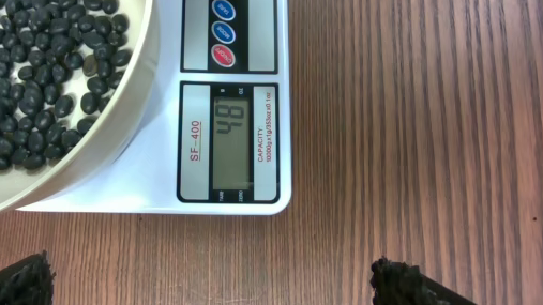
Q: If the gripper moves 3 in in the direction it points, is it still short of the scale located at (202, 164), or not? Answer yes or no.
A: Yes.
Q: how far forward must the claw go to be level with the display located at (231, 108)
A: Around 0.116 m.
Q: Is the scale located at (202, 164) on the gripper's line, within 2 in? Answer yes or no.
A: Yes.
